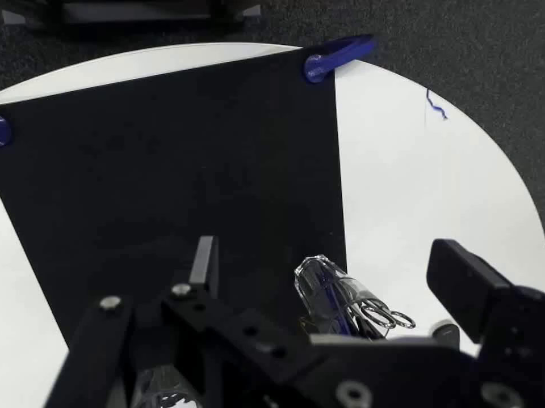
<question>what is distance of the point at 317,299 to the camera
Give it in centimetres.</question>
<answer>Its depth is about 49cm.</answer>
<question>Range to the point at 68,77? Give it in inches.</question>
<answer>I'd estimate 15in.</answer>
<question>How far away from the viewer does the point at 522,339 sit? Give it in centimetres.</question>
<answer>10cm.</answer>
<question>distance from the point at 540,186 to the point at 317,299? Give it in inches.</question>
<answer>Around 64in.</answer>
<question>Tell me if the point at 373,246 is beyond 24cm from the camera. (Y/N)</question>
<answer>Y.</answer>
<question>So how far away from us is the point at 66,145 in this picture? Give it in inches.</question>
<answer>I'd estimate 16in.</answer>
